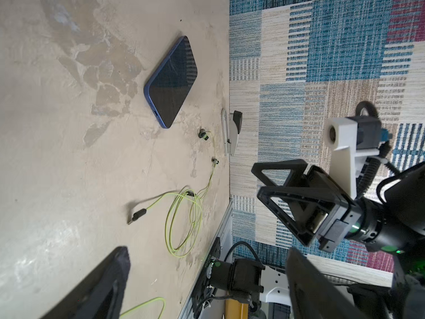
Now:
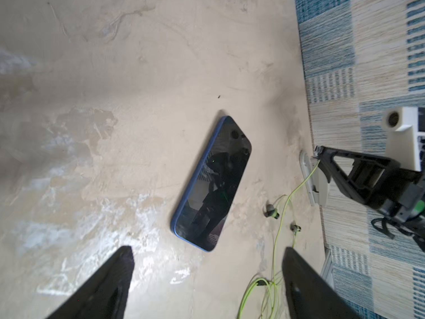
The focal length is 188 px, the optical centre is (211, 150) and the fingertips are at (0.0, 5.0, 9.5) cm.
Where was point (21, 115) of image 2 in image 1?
out of view
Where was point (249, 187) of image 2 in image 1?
[191, 106]
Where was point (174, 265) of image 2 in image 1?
[143, 122]
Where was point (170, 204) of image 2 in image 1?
[145, 73]
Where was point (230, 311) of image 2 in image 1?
[172, 190]
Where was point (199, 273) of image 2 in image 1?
[157, 143]
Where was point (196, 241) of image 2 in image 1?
[159, 113]
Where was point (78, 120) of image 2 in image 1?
out of view
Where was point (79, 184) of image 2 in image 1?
[92, 3]
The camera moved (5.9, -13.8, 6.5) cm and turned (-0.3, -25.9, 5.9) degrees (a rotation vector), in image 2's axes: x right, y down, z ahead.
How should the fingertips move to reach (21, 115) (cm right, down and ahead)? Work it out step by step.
Same point in image 1: out of view, so can't triangulate
Estimated depth ≈ 11.1 cm
Right of the camera ≈ -11.3 cm
Down from the camera ≈ -1.9 cm
Offset = (right, down, depth) − fingertips = (-11.3, -1.9, 11.1) − (0.0, 5.0, 9.5) = (-11.3, -6.9, 1.6) cm
Would the fingertips close on that exact spot? no
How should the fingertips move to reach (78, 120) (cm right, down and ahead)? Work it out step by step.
Same point in image 1: out of view, so can't triangulate
Estimated depth ≈ 13.2 cm
Right of the camera = (x − centre x) × depth ÷ focal length = (78 − 211) × 13.2 ÷ 188 = -9.3 cm
Down from the camera = (y − centre y) × depth ÷ focal length = (120 − 150) × 13.2 ÷ 188 = -2.1 cm
Offset = (right, down, depth) − fingertips = (-9.3, -2.1, 13.2) − (0.0, 5.0, 9.5) = (-9.3, -7.1, 3.7) cm
Would the fingertips close on that exact spot? no
